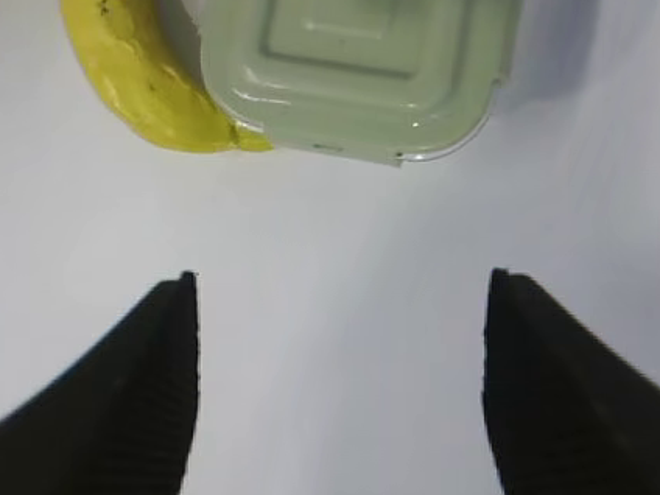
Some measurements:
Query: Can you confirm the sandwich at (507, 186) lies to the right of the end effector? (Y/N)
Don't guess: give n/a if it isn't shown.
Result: n/a
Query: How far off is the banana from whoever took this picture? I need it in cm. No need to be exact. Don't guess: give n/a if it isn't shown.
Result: 29 centimeters
